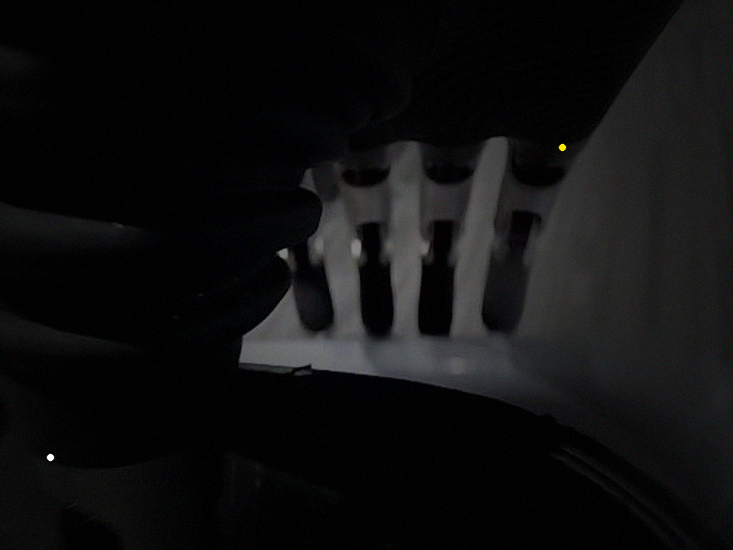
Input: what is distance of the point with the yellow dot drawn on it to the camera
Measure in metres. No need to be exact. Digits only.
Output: 0.12
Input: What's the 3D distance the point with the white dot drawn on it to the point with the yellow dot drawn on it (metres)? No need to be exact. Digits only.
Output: 0.13
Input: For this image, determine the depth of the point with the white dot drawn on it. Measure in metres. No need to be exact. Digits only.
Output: 0.07
